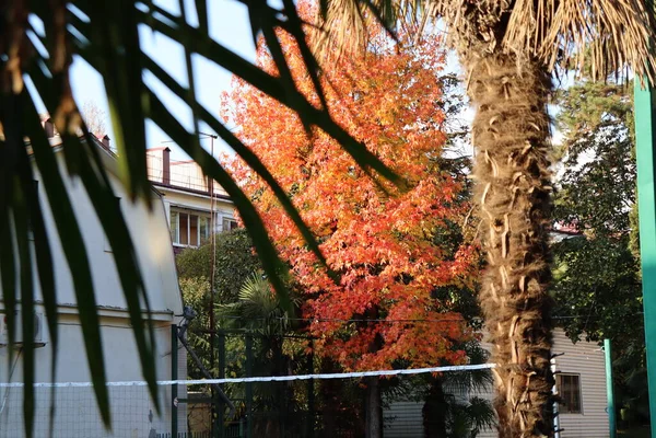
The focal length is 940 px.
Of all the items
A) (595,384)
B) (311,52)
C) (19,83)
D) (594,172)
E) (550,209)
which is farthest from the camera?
(595,384)

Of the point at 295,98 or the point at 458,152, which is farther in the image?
the point at 458,152

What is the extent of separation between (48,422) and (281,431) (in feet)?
59.9

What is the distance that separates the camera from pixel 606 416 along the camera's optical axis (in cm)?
3281

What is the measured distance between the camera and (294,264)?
671 inches

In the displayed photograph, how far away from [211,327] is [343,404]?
3.31 m

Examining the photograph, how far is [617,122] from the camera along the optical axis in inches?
885

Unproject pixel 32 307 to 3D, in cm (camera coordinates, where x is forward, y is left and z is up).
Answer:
(65, 20, -6)

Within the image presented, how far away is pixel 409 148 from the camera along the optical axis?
16.5 metres

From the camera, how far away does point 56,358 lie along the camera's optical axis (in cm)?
63

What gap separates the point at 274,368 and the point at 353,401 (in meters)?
2.16

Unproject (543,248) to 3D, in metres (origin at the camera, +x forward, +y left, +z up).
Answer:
(7.07, -1.62, -0.22)

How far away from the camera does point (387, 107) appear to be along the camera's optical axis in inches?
645

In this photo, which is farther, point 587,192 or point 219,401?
point 587,192

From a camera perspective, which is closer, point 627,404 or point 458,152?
point 458,152

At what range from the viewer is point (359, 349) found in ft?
58.5

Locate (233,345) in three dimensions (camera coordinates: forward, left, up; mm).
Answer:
(27062, 2714, -3623)

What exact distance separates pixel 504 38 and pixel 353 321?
10984mm

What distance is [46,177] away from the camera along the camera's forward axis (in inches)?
26.2

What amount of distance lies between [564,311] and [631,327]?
225cm

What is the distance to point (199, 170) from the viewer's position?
0.68 m

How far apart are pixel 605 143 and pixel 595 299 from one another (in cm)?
384

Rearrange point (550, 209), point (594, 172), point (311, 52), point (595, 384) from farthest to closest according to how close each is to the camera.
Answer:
point (595, 384) → point (594, 172) → point (550, 209) → point (311, 52)
